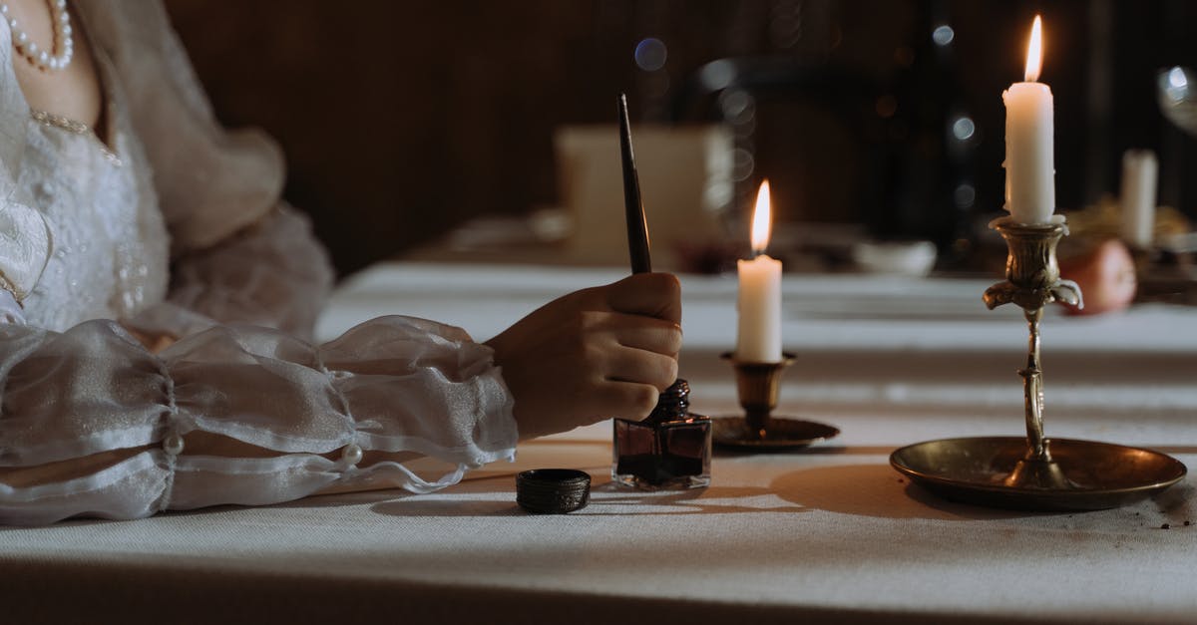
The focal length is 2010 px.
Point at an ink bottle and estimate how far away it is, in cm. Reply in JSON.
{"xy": [664, 446], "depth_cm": 98.6}
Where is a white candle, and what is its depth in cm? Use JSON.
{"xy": [1030, 143], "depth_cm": 93.5}
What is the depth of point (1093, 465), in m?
1.003
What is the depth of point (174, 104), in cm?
144.2
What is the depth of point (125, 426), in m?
0.916
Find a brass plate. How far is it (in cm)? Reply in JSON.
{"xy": [1071, 457], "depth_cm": 101.3}
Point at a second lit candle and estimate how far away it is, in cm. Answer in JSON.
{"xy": [760, 293], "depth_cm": 107.6}
